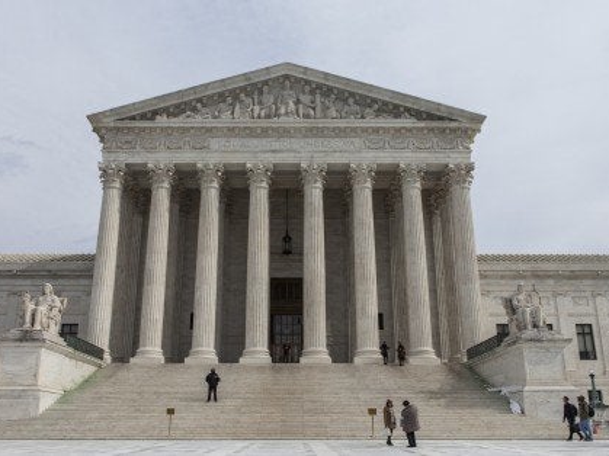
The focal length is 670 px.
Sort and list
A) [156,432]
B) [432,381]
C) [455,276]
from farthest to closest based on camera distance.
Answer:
[455,276]
[432,381]
[156,432]

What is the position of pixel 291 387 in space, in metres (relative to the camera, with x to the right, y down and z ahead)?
(-0.55, 6.67, 27.97)

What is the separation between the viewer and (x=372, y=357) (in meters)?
32.7

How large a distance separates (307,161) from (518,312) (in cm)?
1445

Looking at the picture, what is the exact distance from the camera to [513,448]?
1736 centimetres

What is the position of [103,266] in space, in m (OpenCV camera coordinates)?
(-10.34, 1.98, 34.12)

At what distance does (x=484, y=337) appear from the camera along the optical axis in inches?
1527

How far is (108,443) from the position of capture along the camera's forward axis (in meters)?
19.2

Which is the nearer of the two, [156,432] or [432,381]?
[156,432]

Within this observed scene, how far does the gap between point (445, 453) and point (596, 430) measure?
10.9m

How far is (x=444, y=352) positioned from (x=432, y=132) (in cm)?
1225

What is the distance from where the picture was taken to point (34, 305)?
26.5m

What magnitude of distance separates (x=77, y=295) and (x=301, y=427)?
2237cm

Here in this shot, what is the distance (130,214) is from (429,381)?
19.7 m

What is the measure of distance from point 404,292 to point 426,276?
364 cm

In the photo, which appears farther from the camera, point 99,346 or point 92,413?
point 99,346

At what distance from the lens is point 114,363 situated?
32767 millimetres

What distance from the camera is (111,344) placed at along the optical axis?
35273 mm

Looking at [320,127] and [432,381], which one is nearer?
[432,381]

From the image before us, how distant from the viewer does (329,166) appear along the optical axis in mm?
36555

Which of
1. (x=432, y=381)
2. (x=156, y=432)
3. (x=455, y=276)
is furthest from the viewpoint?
(x=455, y=276)

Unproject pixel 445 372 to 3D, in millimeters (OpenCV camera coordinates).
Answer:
(6476, 6650, 30909)

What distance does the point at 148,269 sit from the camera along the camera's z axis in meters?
34.6
